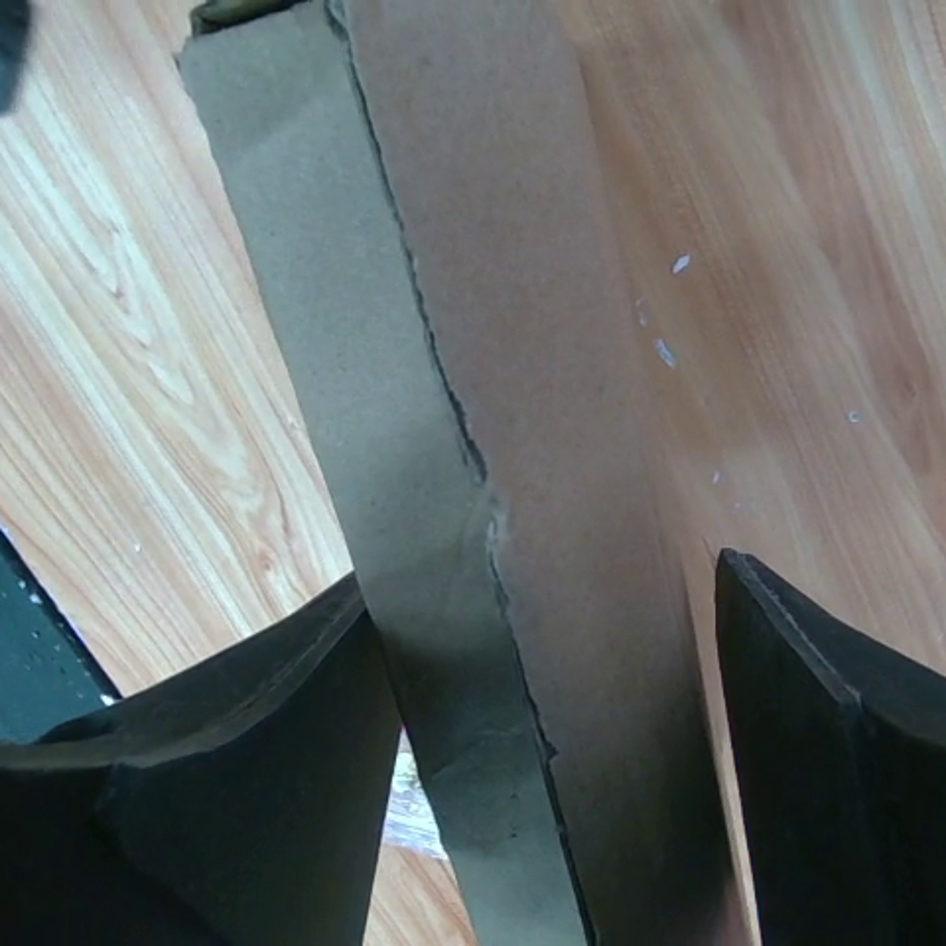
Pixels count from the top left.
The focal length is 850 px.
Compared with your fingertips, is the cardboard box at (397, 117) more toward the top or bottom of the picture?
Top.
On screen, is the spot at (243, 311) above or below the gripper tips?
Above.
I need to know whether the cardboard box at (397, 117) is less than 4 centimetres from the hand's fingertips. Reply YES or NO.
NO.
